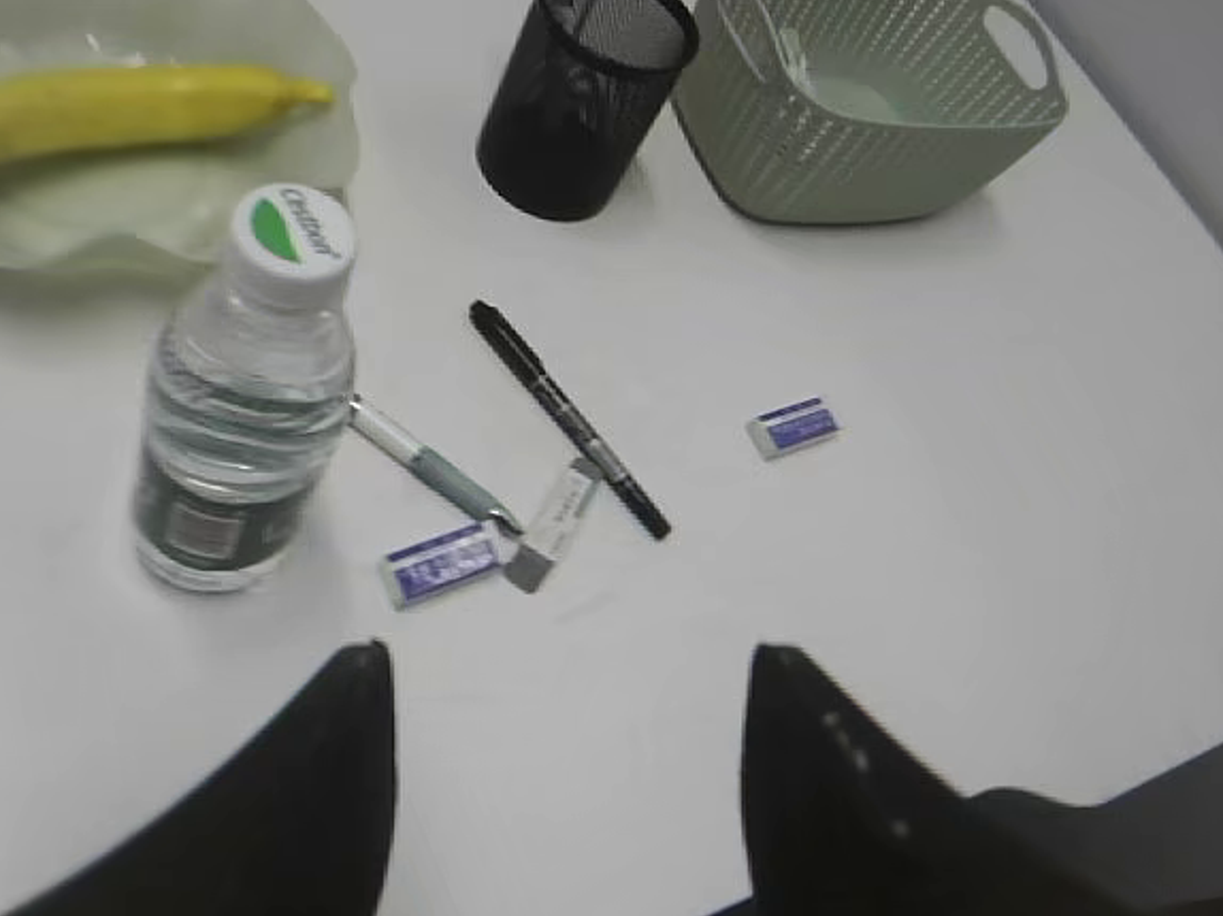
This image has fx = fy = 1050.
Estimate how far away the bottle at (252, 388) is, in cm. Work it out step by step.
Actual size ≈ 5.7 cm
Endpoints: (148, 377), (351, 399)
Apparent size = sqrt((351 - 148)^2 + (399 - 377)^2) = 204 px
Distance from the camera = focal length * actual size / apparent size = 1050 * 5.7 / 204 = 29.3 cm
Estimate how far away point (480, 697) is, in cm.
39.4
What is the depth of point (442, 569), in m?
0.404
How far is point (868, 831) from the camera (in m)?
0.081
